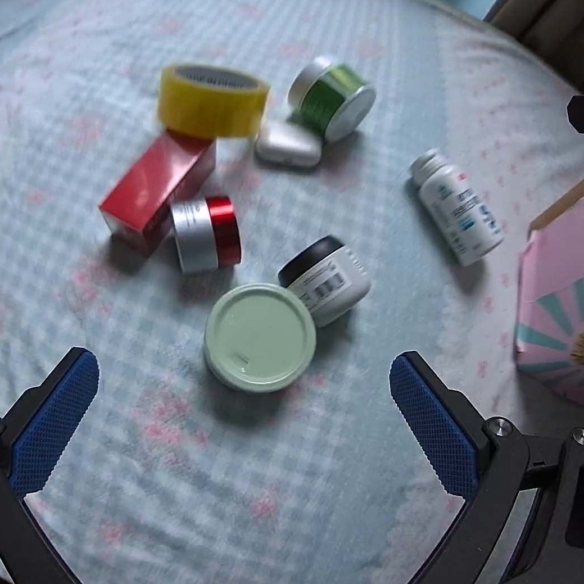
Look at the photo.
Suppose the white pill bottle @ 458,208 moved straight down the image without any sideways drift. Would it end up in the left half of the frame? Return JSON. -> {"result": "no"}
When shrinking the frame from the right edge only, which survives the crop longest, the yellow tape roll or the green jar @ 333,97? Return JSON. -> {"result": "the yellow tape roll"}
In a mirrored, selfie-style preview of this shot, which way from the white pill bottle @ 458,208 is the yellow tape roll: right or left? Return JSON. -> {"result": "right"}
